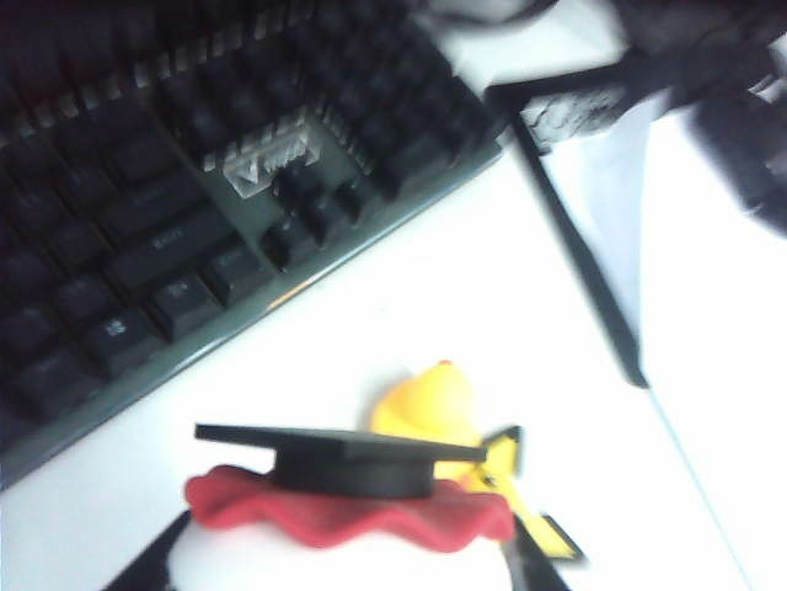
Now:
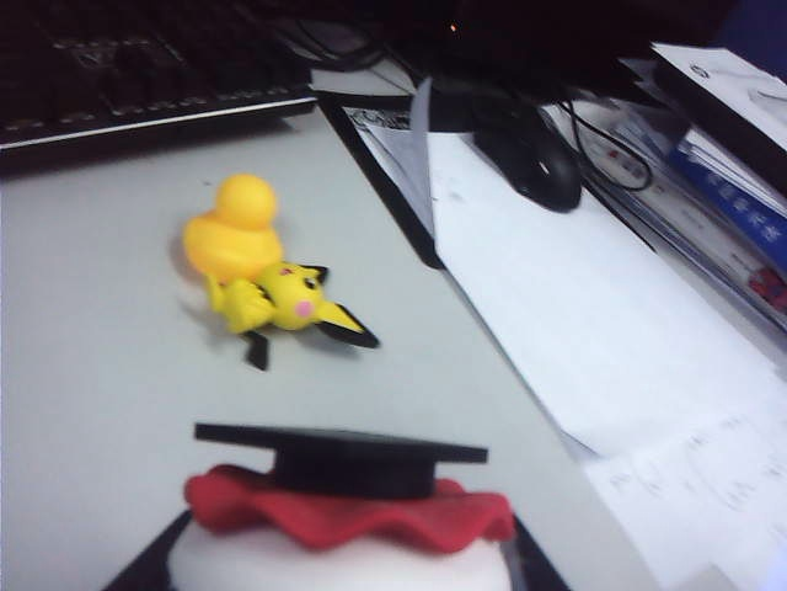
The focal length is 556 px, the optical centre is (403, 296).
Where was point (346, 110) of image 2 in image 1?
[526, 116]
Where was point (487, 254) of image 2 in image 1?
[702, 351]
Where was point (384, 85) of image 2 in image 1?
[571, 42]
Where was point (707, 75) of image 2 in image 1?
out of view
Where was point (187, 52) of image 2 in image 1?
[355, 139]
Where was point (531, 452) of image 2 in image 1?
out of view
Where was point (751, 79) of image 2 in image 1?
out of view
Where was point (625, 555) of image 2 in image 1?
out of view
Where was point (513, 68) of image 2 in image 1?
out of view
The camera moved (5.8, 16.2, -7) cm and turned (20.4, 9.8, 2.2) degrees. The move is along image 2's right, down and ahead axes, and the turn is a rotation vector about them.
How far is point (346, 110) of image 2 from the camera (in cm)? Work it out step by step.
Match in image 1: (526, 116)
Lens distortion: small
Corrected for the turn = (526, 116) rotated by (-20.4, -9.8, -2.2) degrees = (422, 319)
Shift in y = 319 - 110 = 209 px
Pixels from centre = 319 - 296 = 23 px
Depth = (focal length · move down - pixels from centre · move ahead) / shift = (556 · 16.2 - 23 · (-7)) / 209 = (9007.2 - (-161)) / 209 = 9168.2 / 209 = 43.9 cm
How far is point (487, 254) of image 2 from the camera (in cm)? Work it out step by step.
Match in image 1: (702, 351)
Lens distortion: small
Corrected for the turn = (702, 351) rotated by (-20.4, -9.8, -2.2) degrees = (616, 544)
Shift in y = 544 - 254 = 290 px
Pixels from centre = 544 - 296 = 248 px
Depth = (focal length · move down - pixels from centre · move ahead) / shift = (556 · 16.2 - 248 · (-7)) / 290 = (9007.2 - (-1736)) / 290 = 10743.2 / 290 = 37.0 cm
